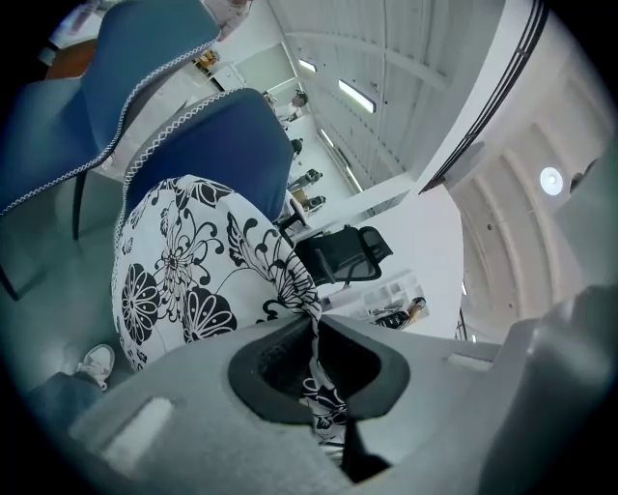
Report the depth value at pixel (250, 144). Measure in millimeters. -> 247 mm
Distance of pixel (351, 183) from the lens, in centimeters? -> 455.4 cm
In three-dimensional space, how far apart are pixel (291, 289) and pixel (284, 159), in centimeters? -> 37.7 cm
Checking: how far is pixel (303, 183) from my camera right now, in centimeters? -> 468.5 cm
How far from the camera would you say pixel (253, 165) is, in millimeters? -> 301 mm
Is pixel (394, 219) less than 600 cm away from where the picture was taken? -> yes
